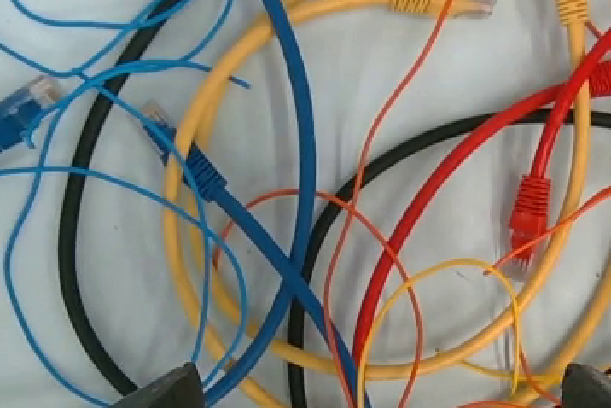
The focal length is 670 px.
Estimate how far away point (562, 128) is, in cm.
27.4
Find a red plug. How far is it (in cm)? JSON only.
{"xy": [528, 222], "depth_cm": 26.2}
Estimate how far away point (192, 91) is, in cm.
24.8
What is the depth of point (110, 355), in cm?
25.0
